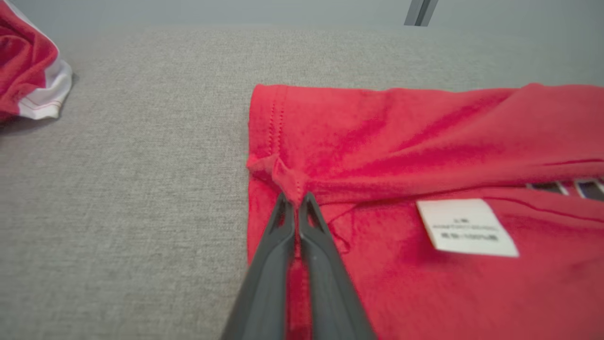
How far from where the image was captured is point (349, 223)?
0.10 m

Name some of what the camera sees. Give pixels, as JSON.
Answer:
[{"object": "red hem", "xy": [292, 186]}, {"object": "white label", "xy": [465, 228]}]

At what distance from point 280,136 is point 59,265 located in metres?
0.11

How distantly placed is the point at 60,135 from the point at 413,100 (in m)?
0.21

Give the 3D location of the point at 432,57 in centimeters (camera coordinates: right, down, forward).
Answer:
(11.8, -9.3, 20.3)

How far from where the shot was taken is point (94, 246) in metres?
0.10

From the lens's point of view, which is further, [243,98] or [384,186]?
[243,98]

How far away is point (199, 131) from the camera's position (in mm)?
138

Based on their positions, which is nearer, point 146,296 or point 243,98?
point 146,296

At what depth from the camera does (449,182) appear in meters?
0.11

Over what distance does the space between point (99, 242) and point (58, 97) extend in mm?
129

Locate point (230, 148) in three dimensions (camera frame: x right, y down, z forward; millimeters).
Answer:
(-39, -8, 130)

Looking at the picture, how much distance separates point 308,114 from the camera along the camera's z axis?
0.412 feet

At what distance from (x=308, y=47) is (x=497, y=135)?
0.16 metres

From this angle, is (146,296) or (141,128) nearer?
(146,296)

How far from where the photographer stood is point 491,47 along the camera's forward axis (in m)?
0.23

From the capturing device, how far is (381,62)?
195 millimetres

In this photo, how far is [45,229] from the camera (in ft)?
0.33
